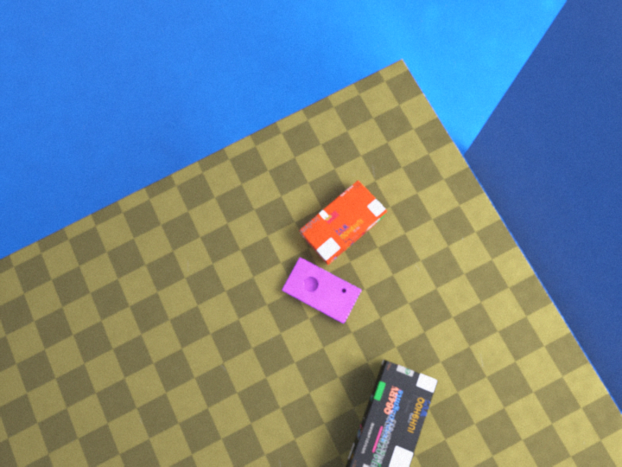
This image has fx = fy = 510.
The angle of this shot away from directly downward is 12°.
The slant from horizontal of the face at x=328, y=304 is 0°.
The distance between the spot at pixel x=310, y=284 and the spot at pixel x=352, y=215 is 4 in.
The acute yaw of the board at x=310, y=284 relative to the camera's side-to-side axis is 28°.
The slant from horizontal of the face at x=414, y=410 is 0°.
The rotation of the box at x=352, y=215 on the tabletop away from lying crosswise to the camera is 41°.
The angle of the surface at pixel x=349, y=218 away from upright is 90°.
